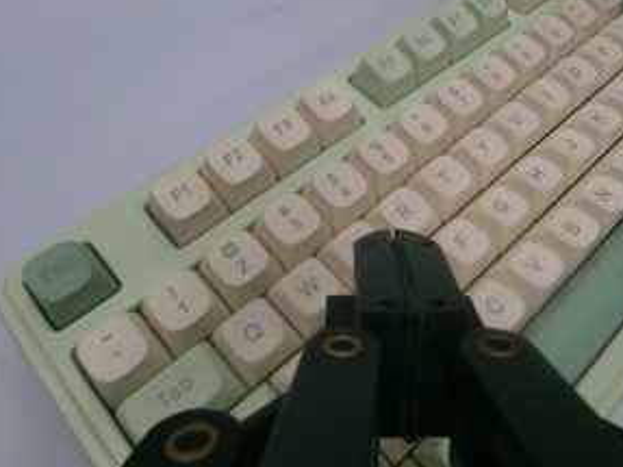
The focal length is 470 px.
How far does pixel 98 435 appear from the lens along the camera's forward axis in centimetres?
11.6

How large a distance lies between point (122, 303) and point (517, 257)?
11.2 centimetres

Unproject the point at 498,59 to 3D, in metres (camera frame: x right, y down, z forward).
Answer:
(0.069, -0.065, 0.171)

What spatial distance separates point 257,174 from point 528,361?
0.334 ft

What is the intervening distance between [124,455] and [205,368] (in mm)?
27

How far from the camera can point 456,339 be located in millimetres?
70

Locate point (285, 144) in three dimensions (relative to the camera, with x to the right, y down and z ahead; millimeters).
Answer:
(-8, -28, 150)

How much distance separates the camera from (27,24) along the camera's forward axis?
25.5 cm

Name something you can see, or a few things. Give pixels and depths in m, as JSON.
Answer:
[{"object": "keyboard", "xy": [535, 122], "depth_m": 0.159}]

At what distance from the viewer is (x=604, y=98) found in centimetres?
16.7

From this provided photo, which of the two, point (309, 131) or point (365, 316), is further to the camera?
point (309, 131)

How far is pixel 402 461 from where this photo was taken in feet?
0.343

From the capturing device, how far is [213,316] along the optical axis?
4.96 inches

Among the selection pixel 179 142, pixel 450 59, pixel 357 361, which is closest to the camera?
pixel 357 361

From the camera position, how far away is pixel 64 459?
5.44 inches

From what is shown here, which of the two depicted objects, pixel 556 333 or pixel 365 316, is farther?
pixel 556 333

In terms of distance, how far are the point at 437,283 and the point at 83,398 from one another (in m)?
0.094

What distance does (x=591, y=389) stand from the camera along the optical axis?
0.117 meters
